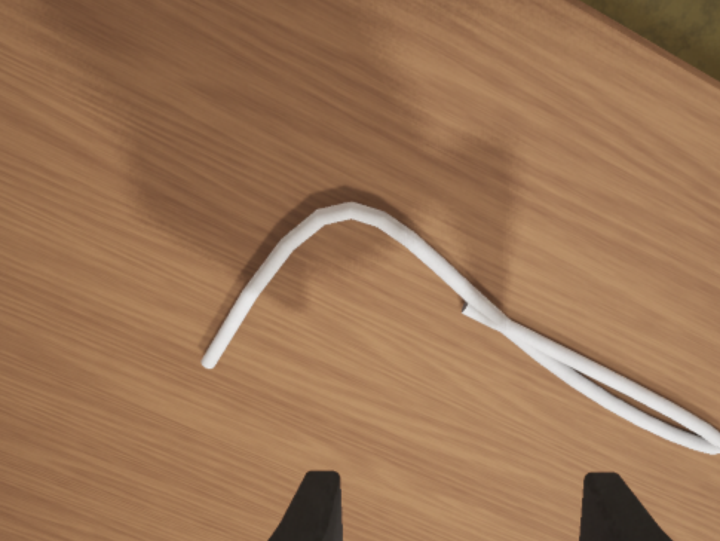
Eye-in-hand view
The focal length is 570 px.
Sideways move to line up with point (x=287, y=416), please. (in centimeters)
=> 7.5 centimeters to the left, approximately.
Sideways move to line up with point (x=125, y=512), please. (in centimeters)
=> 18.0 centimeters to the left, approximately.
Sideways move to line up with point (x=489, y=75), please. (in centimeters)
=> 1.1 centimeters to the right, approximately.
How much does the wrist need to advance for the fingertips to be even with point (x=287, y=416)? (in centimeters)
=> That'd be 12.3 centimeters.
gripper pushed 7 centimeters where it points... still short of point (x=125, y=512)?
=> Yes.
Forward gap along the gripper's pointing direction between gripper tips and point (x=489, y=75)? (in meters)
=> Estimated 0.073 meters.
